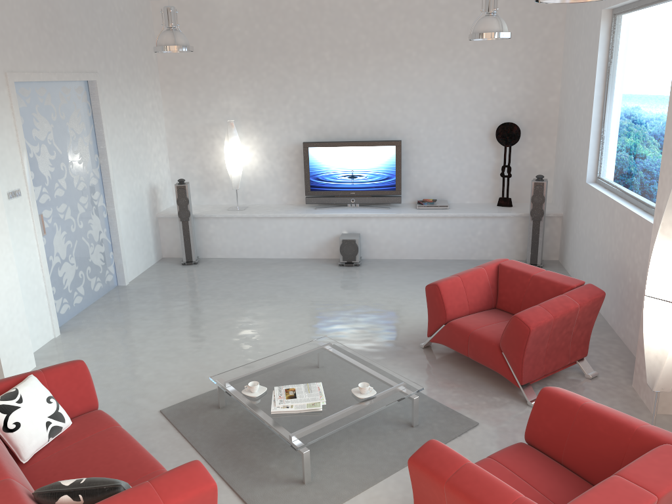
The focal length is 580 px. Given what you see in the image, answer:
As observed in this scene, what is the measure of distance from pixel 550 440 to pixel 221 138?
6.51 meters

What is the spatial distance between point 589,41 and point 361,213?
3353 mm

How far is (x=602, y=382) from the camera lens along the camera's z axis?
467cm

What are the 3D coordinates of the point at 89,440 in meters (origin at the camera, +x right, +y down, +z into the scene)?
(-1.47, 1.12, 3.47)

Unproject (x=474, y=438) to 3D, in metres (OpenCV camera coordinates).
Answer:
(0.95, 1.29, 4.02)

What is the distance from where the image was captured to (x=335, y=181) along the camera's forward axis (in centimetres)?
815

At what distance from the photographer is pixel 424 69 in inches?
307

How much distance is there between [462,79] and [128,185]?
4579 millimetres

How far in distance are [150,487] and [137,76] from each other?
6.28 metres

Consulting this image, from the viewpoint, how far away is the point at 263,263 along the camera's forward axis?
799cm

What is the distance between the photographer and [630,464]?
2.59 m

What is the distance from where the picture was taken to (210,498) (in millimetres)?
2717

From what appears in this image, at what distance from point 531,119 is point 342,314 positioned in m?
3.90

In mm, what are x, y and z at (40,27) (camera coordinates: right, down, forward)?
(-2850, -2167, 5611)

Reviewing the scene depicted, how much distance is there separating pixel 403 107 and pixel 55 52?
14.2 ft

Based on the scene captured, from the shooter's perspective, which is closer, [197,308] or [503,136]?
[197,308]

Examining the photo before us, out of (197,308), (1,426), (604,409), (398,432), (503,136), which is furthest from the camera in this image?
(503,136)

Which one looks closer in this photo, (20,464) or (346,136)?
(20,464)

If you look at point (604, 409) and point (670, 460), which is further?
point (604, 409)

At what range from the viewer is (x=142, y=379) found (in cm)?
497

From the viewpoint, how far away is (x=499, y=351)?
4531 mm

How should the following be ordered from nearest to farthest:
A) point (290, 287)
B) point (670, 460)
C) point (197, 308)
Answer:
1. point (670, 460)
2. point (197, 308)
3. point (290, 287)

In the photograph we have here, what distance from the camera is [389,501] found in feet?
11.3
